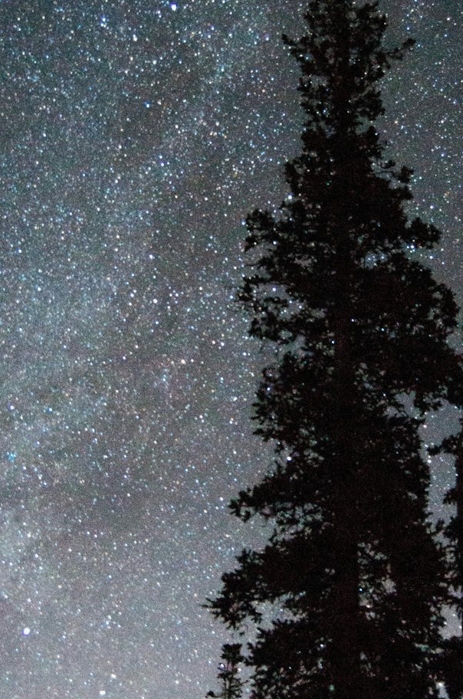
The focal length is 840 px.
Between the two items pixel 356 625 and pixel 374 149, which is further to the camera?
pixel 374 149

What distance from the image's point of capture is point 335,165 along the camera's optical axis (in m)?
14.5

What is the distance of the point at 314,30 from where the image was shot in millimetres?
16396

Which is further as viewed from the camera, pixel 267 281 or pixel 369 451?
pixel 267 281

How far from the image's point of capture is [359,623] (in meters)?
9.93

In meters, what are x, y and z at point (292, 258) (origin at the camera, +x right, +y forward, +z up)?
(1.01, 13.88, 1.50)

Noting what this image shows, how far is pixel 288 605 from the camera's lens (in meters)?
10.9

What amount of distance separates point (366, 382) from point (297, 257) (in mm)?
2608

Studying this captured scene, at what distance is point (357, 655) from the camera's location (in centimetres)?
985

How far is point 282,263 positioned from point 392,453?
370cm

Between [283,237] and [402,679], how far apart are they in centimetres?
721

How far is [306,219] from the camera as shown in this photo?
14097 millimetres

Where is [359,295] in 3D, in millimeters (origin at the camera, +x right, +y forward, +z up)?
(1956, 12872, 826)

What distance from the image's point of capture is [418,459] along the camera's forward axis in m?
12.1

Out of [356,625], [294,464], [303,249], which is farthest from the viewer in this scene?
[303,249]

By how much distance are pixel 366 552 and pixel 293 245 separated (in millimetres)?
5280

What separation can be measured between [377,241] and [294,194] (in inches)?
69.1

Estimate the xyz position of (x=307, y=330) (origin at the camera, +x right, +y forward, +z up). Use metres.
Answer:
(1.20, 13.23, 0.30)

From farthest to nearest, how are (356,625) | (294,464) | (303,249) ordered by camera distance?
(303,249)
(294,464)
(356,625)

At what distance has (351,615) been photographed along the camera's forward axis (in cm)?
1002

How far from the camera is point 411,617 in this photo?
34.0 ft

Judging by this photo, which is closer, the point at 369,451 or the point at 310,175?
the point at 369,451

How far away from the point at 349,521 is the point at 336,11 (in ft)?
34.6
